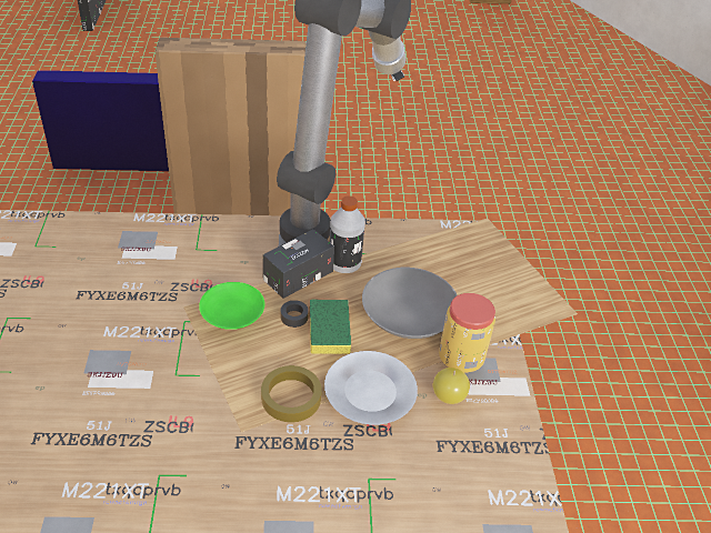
1. What depth would a depth sensor at the camera report for the box near column 298, row 263? Use meters.
1.49
2. What's the as-the-crow-flies distance from pixel column 381, row 258 to the jar near column 467, row 332? Use meters.
0.33
3. The bottle near column 347, row 235 from pixel column 292, row 114, distance? Use meters.
1.16
4. Checking: how far is the bottle near column 347, row 235 from my camera right now? Use meters.
1.51
